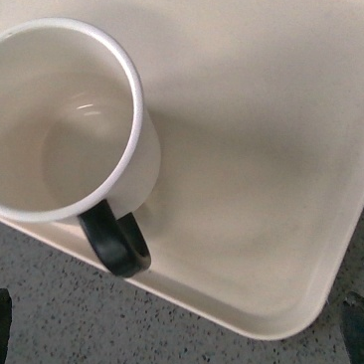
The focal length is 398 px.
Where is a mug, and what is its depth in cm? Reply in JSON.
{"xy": [49, 120], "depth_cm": 25.5}
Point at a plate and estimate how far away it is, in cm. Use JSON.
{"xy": [302, 169], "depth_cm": 23.9}
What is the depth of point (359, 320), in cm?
9.2
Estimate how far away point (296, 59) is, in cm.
24.8
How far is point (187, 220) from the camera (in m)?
0.25
